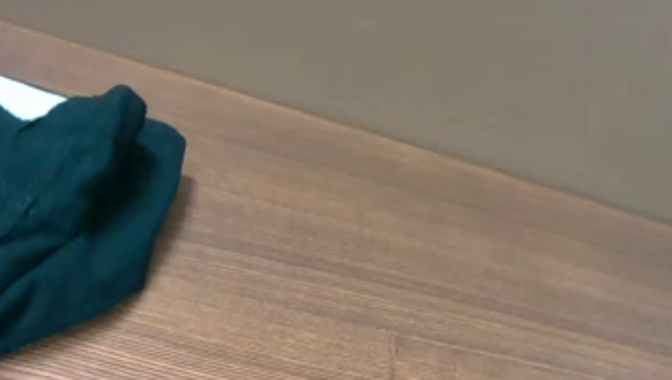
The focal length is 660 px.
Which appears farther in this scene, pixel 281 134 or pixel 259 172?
pixel 281 134

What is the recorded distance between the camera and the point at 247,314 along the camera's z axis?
0.362 metres

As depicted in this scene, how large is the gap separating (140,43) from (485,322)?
38.6cm

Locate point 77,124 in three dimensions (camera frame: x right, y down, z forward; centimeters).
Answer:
(-14.2, -3.6, 37.0)

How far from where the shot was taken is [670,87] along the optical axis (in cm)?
58.3

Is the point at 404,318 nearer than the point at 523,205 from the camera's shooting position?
Yes

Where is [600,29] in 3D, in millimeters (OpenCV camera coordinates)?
(231, -140, 560)

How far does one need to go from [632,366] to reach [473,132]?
26.9 cm

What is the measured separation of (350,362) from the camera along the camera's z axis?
353 millimetres

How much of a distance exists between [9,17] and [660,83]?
1.909ft

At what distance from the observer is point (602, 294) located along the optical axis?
0.497m

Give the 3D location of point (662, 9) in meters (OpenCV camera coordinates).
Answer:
(0.281, -0.155, 0.547)

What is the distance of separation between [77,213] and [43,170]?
0.093ft

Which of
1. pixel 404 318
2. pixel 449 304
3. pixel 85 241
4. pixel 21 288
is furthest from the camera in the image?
pixel 449 304

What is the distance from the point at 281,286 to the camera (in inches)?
15.43

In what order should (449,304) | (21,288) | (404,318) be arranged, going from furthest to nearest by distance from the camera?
(449,304)
(404,318)
(21,288)

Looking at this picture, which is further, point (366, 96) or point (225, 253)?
point (366, 96)

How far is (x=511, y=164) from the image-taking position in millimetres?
633

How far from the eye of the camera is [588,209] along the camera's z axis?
0.626 meters

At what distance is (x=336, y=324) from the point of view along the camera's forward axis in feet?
1.237

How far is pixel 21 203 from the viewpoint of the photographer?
0.325 m

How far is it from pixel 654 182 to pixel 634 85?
0.111 meters

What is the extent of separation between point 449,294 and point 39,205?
0.254 metres
